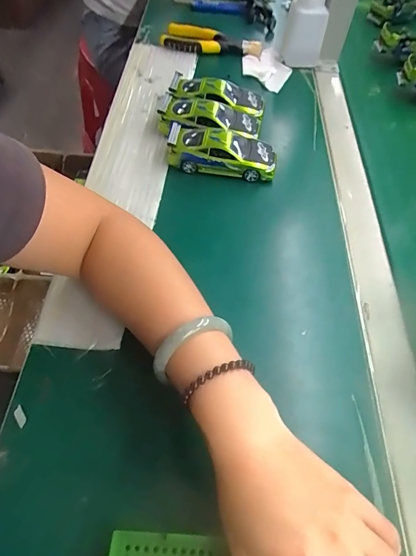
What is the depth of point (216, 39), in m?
0.647
